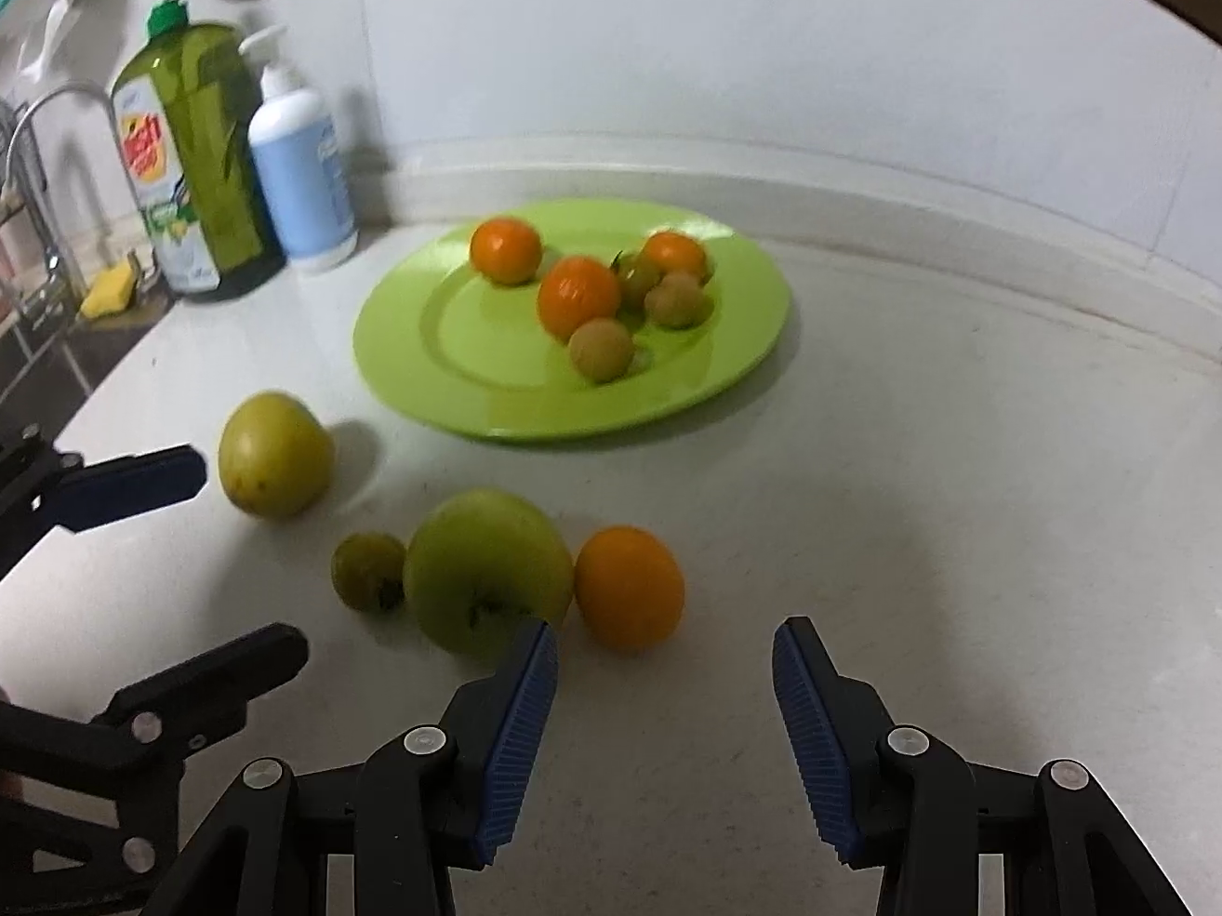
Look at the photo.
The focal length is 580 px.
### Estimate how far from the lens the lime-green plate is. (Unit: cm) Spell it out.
Twenty-six centimetres.

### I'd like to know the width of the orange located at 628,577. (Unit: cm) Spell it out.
Three centimetres.

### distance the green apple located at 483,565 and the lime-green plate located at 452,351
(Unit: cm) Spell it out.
Sixteen centimetres.

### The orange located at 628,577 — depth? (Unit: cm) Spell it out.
Sixteen centimetres.

